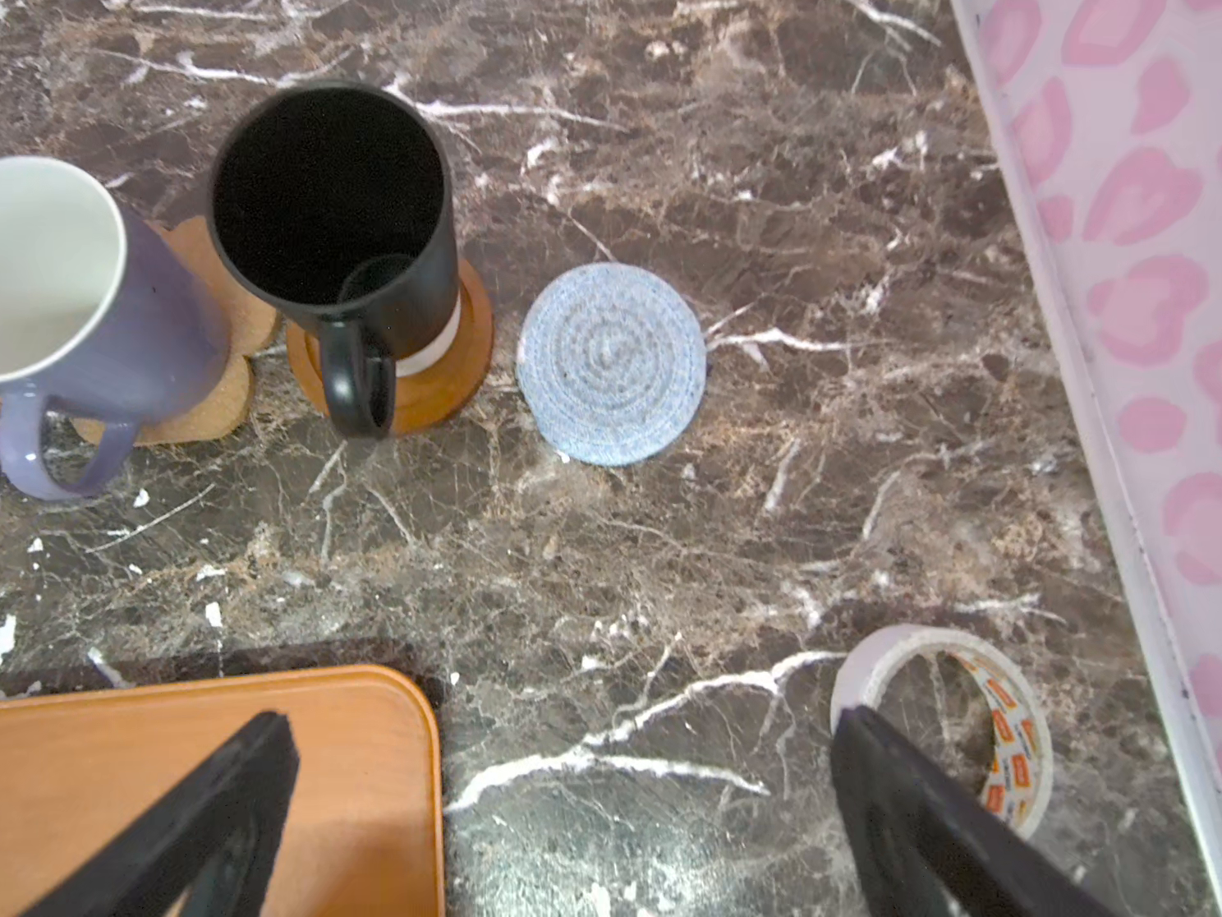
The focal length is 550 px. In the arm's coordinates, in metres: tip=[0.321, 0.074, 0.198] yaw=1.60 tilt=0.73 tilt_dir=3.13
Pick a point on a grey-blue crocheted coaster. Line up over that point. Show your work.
Grey-blue crocheted coaster: at (611, 353)
Spot straight below the gripper: (543, 640)
Gap right in the picture ≈ 0.037 m
Gap up in the picture ≈ 0.139 m
Picture right, in the arm's axes = (cos(yaw), sin(yaw)) = (cos(1.60), sin(1.60)) = (-0.029, 1.000)
Picture up, in the arm's axes = (-sin(yaw), cos(yaw)) = (-1.000, -0.029)
Move = gap right · picture right + gap up · picture up = 0.037 · (-0.029, 1.000) + 0.139 · (-1.000, -0.029) = (-0.140, 0.033) m
New position = tip + move = (0.321, 0.074) + (-0.140, 0.033) = (0.181, 0.107) m
Distance to move = √((-0.140)² + 0.033²) = 0.144 m
Already lined up (within 0.02 m)? 0.144 ≥ 0.02, so no
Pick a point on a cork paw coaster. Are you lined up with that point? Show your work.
Cork paw coaster: at (217, 415)
Spot straight below the gripper: (543, 640)
Gap right in the picture ≈ -0.169 m
Gap up in the picture ≈ 0.106 m
Picture right, in the arm's axes = (cos(yaw), sin(yaw)) = (cos(1.60), sin(1.60)) = (-0.029, 1.000)
Picture up, in the arm's axes = (-sin(yaw), cos(yaw)) = (-1.000, -0.029)
Move = gap right · picture right + gap up · picture up = -0.169 · (-0.029, 1.000) + 0.106 · (-1.000, -0.029) = (-0.101, -0.172) m
New position = tip + move = (0.321, 0.074) + (-0.101, -0.172) = (0.220, -0.098) m
Distance to move = √((-0.101)² + (-0.172)²) = 0.199 m
Lined up (within 0.02 m)? 0.199 ≥ 0.02, so no
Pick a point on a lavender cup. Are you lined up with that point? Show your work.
Lavender cup: at (48, 306)
Spot straight below the gripper: (543, 640)
Gap right in the picture ≈ -0.240 m
Gap up in the picture ≈ 0.149 m
Picture right, in the arm's axes = (cos(yaw), sin(yaw)) = (cos(1.60), sin(1.60)) = (-0.029, 1.000)
Picture up, in the arm's axes = (-sin(yaw), cos(yaw)) = (-1.000, -0.029)
Move = gap right · picture right + gap up · picture up = -0.240 · (-0.029, 1.000) + 0.149 · (-1.000, -0.029) = (-0.142, -0.244) m
New position = tip + move = (0.321, 0.074) + (-0.142, -0.244) = (0.179, -0.170) m
Distance to move = √((-0.142)² + (-0.244)²) = 0.282 m
Lined up (within 0.02 m)? 0.282 ≥ 0.02, so no
